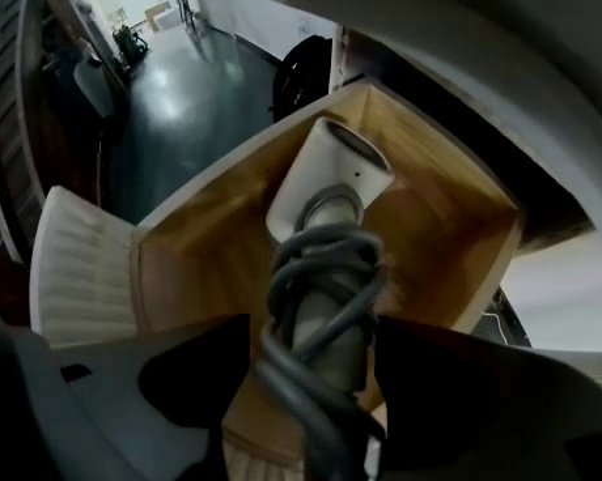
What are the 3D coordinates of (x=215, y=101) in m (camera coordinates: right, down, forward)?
(-0.578, -0.899, 1.072)

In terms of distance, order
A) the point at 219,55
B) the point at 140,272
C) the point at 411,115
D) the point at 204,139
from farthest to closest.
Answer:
the point at 219,55, the point at 204,139, the point at 411,115, the point at 140,272

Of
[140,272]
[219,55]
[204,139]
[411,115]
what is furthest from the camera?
[219,55]

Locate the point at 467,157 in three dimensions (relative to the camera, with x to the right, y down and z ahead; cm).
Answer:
(16.3, -7.9, 14.6)

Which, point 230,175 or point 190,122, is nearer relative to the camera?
point 230,175

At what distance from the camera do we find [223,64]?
120.4 cm

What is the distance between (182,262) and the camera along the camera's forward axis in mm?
189

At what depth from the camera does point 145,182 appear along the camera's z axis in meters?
0.901

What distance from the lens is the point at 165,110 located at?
1.058 meters

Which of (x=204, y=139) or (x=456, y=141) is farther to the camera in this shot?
(x=204, y=139)

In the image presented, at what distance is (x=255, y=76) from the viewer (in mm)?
1131

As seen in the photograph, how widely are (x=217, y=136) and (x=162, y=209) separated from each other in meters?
1.068

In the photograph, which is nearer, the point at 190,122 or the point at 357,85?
the point at 357,85

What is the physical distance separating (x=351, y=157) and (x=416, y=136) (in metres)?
0.111

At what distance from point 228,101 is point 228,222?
1.289 m

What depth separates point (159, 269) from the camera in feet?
0.520

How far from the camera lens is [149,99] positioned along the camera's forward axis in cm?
110.2

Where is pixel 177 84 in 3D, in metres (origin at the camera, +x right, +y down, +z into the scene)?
(-0.994, -1.191, 1.148)

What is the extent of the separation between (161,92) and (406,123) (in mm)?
1836

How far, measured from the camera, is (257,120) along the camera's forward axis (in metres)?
1.016

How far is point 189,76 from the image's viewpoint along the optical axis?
3.856ft

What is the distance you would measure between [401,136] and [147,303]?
0.988ft

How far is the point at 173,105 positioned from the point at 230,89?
0.424 m
